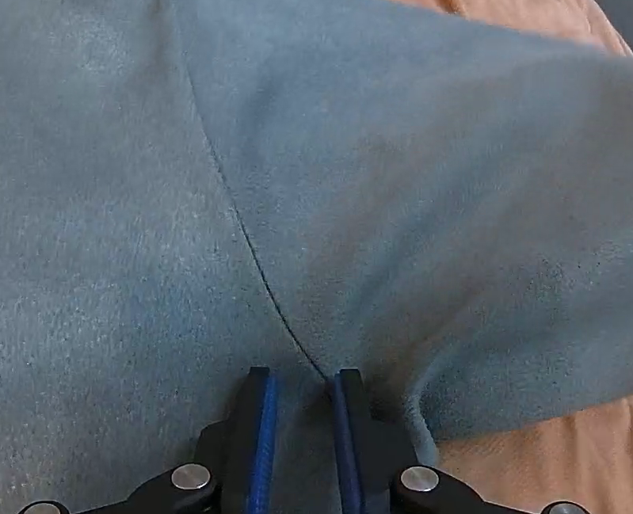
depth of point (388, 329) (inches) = 4.9
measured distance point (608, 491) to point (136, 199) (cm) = 18.9
